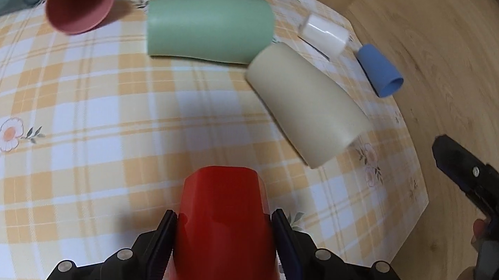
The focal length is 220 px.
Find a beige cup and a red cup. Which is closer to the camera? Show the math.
Beige cup: at (314, 112), depth ≈ 15.1 cm
Red cup: at (223, 254), depth ≈ 8.7 cm
Comparison: 8.7 < 15.1
Closer to the camera: red cup
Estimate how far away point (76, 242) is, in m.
0.108
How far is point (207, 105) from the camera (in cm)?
17.9
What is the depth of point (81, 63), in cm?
14.8
